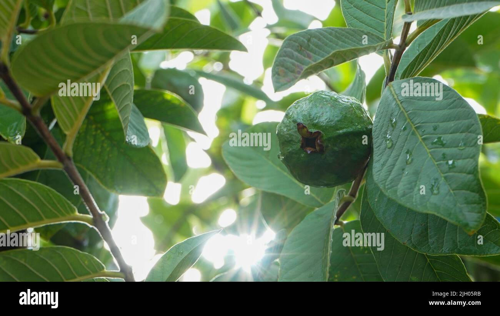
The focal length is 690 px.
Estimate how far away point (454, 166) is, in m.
0.37
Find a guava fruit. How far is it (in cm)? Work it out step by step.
Position in the image: (325, 139)
Edges: (298, 180), (352, 98)
Size in pixels = √((352 - 298)² + (180 - 98)²) = 98 px
Real size ≈ 6.2 cm
Depth = focal length × real size / size in pixels = 690 × 6.2 / 98 = 43.7 cm
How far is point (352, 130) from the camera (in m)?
0.43
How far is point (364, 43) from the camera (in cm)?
41.8
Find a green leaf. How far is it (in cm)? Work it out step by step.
Position in the image: (430, 152)
Edges: (397, 82), (469, 232)
Size in pixels = √((469 - 397)² + (232 - 82)²) = 166 px
Real size ≈ 9.3 cm
Depth = focal length × real size / size in pixels = 690 × 9.3 / 166 = 38.7 cm
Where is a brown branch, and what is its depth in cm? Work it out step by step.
Position in the image: (398, 52)
Edges: (386, 86), (411, 12)
Size in pixels = √((411 - 386)² + (86 - 12)²) = 78 px
Real size ≈ 4.8 cm
Depth = focal length × real size / size in pixels = 690 × 4.8 / 78 = 42.5 cm
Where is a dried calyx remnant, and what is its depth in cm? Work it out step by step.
Position in the image: (310, 139)
Edges: (297, 123), (321, 153)
Size in pixels = √((321 - 297)² + (153 - 123)²) = 38 px
Real size ≈ 2.4 cm
Depth = focal length × real size / size in pixels = 690 × 2.4 / 38 = 43.6 cm
